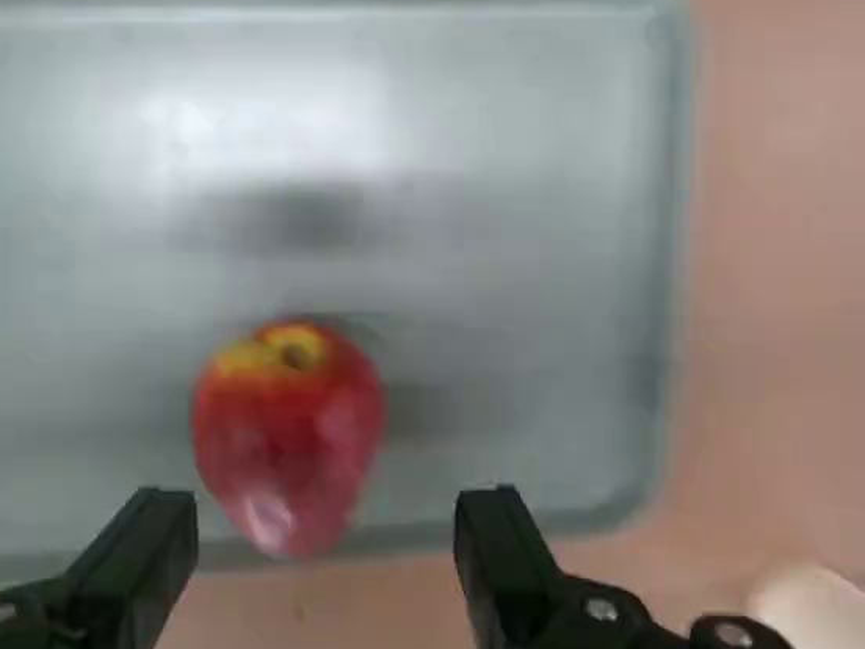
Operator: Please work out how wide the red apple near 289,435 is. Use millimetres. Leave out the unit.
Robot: 68
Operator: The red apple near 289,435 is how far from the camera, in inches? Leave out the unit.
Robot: 8.1
